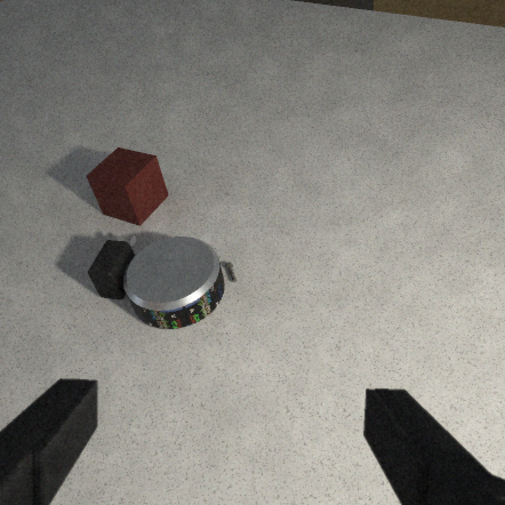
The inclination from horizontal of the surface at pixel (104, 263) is 1°.
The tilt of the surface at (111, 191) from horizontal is 90°.
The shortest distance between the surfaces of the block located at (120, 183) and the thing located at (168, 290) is 6.9 cm.
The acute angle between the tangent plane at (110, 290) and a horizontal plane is 90°.
